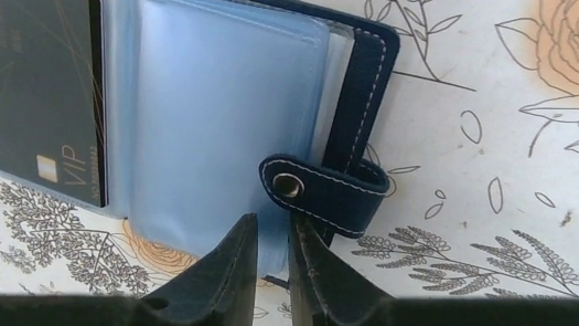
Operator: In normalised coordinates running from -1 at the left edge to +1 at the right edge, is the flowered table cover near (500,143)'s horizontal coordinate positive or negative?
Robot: Positive.
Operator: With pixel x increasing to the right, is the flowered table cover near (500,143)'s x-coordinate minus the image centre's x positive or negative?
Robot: Positive.
